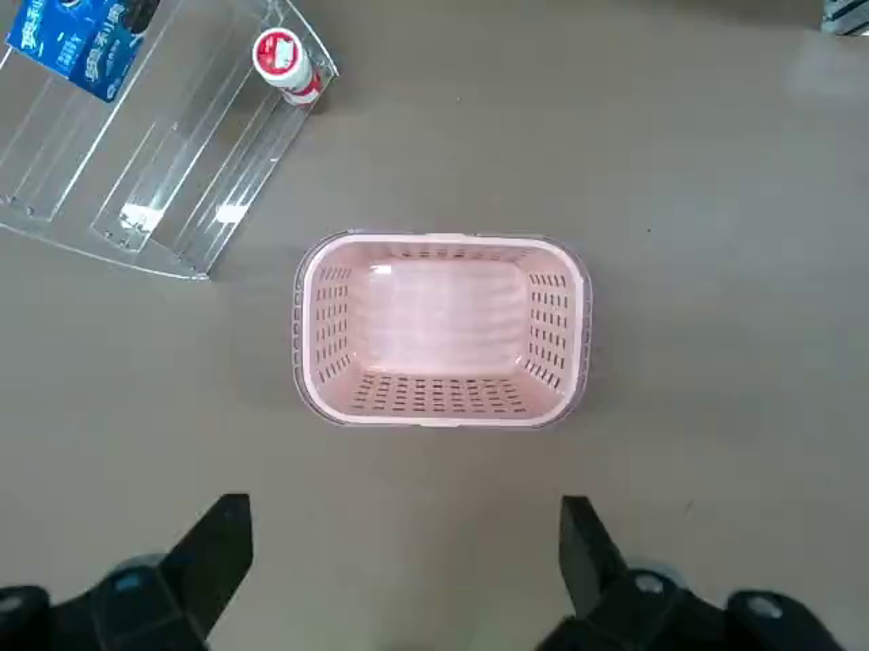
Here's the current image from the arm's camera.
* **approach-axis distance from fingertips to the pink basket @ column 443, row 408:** 42 cm.
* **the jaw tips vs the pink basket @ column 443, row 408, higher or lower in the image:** Lower.
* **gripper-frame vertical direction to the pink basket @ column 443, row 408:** Down.
